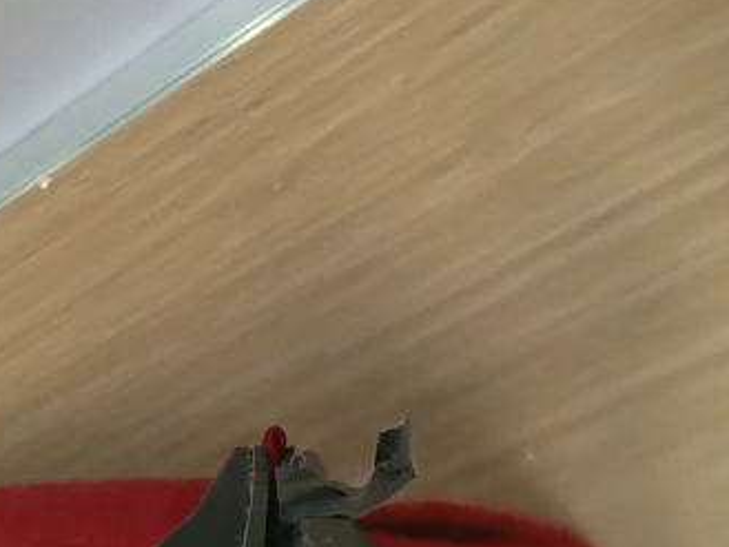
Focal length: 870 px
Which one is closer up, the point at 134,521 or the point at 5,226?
the point at 134,521

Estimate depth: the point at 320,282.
roughly 353 millimetres

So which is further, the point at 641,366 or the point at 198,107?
the point at 198,107

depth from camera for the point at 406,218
roughly 348 millimetres

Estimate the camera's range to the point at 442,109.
roughly 354 millimetres

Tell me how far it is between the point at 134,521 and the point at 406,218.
roughly 158 millimetres

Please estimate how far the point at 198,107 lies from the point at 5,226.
roughly 113 millimetres

